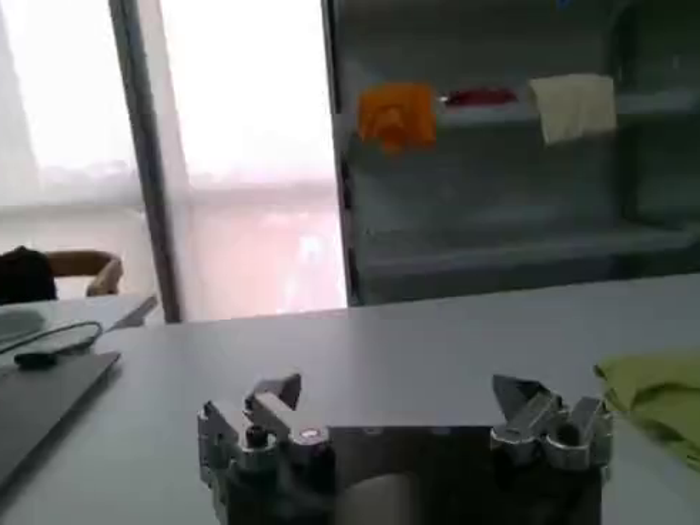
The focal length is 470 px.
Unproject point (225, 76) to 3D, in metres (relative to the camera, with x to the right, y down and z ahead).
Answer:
(-0.426, -0.641, 1.644)

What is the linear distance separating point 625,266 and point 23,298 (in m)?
1.956

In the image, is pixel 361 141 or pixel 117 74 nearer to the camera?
pixel 361 141

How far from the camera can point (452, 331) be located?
537 millimetres

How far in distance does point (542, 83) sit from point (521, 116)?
0.090 meters

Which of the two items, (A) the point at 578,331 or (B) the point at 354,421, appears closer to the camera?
(B) the point at 354,421

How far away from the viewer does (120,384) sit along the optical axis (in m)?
0.479

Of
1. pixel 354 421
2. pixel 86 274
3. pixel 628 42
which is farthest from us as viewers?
pixel 86 274

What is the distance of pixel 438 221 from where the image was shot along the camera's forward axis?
153.3 centimetres

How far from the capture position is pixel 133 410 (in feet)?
1.399

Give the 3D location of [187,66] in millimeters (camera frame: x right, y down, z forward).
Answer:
(-558, -674, 1646)

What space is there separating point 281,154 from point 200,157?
0.962 ft

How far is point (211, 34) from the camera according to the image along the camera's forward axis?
162.1cm

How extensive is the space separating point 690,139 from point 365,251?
44.78 inches

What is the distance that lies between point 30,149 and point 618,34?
2.023m

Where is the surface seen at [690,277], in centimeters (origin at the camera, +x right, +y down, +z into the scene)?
(49.1, 2.2, 65.1)

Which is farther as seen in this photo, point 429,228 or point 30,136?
point 30,136

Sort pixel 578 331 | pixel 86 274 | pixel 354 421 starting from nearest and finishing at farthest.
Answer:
pixel 354 421 < pixel 578 331 < pixel 86 274

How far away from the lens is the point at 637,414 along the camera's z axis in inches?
12.30

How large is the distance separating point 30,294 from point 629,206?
1965 millimetres

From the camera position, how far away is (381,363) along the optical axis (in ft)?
1.554

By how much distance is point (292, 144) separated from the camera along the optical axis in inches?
65.84

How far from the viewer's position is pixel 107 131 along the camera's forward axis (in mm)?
1708
